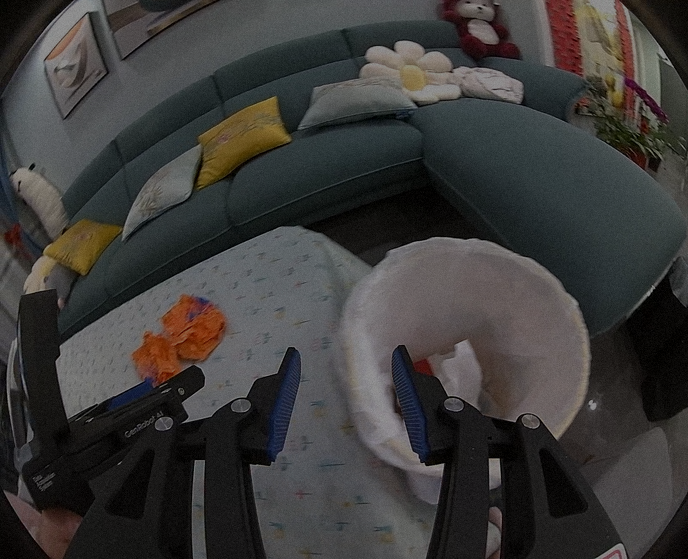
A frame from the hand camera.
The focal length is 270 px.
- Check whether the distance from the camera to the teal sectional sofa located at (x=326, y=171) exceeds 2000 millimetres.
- no
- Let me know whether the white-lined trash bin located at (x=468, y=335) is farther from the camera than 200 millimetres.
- yes
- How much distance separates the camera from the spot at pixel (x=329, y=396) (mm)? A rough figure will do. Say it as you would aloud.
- two hundred forty-four millimetres
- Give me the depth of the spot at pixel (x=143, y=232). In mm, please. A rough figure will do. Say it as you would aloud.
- eight hundred forty-three millimetres
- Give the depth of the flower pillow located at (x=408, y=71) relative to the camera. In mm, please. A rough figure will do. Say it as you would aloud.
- nine hundred fifty-eight millimetres
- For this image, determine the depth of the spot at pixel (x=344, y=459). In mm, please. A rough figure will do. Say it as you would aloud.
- two hundred millimetres
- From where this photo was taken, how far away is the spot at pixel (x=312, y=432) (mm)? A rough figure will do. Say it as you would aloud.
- two hundred twenty-three millimetres
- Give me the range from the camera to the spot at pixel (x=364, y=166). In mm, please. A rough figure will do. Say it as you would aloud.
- seven hundred eighty-four millimetres
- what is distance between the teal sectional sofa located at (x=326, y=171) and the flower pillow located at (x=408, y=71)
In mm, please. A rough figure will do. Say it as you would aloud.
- eight hundred thirteen millimetres
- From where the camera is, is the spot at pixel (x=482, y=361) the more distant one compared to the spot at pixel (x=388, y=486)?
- yes
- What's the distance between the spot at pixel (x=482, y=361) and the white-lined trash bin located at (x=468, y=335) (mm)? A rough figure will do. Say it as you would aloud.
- fifty-four millimetres
